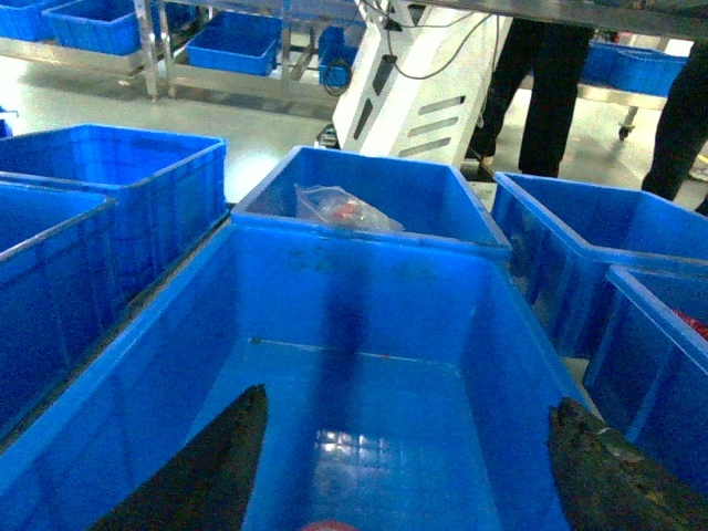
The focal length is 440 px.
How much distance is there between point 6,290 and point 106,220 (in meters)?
0.171

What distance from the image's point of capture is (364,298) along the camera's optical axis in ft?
1.791

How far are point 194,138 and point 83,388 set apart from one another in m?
0.783

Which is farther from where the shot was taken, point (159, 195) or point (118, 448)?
point (159, 195)

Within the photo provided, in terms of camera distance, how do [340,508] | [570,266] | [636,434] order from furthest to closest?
1. [570,266]
2. [636,434]
3. [340,508]

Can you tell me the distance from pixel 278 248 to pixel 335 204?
0.712 ft

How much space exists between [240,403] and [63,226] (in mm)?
481

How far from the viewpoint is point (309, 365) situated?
53.7 cm

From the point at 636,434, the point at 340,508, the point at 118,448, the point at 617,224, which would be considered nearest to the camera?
the point at 118,448

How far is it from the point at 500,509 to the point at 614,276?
0.294 m

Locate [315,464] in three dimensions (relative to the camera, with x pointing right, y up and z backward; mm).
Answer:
(-45, -184, -422)

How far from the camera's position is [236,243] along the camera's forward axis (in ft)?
1.703

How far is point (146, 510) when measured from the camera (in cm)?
6.6

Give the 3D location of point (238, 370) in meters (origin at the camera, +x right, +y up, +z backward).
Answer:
(-0.145, -0.113, -0.513)

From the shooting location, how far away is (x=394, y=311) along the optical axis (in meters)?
0.550

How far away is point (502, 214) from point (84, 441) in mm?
769

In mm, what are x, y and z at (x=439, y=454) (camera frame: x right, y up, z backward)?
(78, -184, -446)

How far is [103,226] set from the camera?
53.8cm

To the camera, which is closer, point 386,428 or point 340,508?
point 340,508

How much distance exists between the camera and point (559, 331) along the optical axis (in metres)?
0.600

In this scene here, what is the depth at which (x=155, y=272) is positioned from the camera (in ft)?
2.311

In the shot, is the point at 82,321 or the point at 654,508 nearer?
the point at 654,508

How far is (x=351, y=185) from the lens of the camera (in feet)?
2.860
